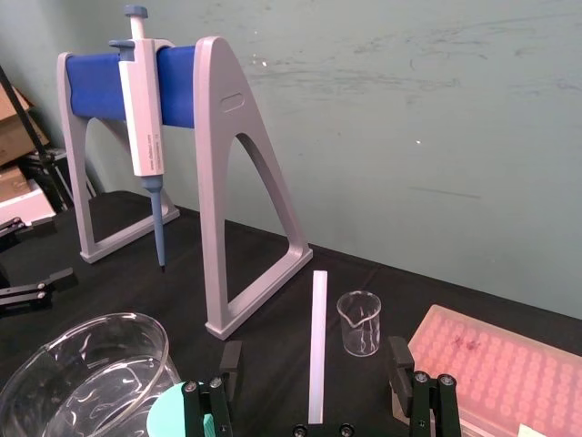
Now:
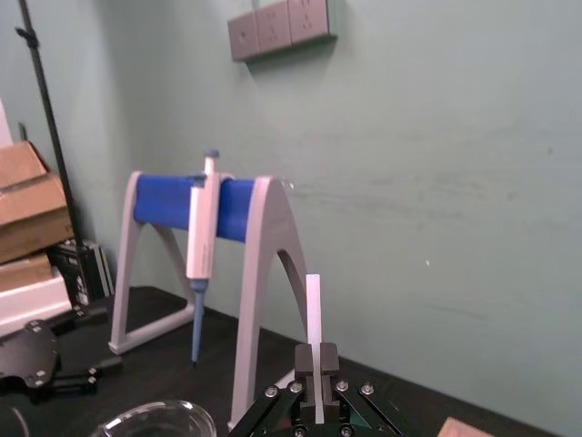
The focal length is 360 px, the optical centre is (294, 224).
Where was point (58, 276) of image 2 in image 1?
[37, 188]
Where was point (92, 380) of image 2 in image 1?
[41, 295]
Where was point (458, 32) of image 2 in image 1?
out of view
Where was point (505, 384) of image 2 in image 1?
[492, 263]
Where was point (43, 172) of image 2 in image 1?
out of view
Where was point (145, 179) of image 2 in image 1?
[75, 61]
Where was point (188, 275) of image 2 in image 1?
[136, 172]
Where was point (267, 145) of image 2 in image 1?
[231, 14]
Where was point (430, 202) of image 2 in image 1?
[423, 70]
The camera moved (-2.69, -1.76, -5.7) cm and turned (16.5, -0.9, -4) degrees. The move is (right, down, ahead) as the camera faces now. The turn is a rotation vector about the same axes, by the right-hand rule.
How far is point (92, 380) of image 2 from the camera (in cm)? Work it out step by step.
Same point in image 1: (41, 295)
Lens distortion: small
Corrected for the turn = (41, 295) rotated by (-16.5, 0.9, 4) degrees = (17, 391)
Shift in x = 17 − 92 = -75 px
Pixels from centre = 17 − 294 = -277 px
Depth = (focal length × move right − pixels from centre × move ahead) / shift = (360 × (-2.69) − (-277) × (-5.7)) / (-75) = (-968.4 − 1578.9) / (-75) = -2547.3 / (-75) = 34.0 cm
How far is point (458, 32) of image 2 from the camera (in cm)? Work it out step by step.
Same point in image 1: out of view, so can't triangulate
Depth ≈ 55.0 cm
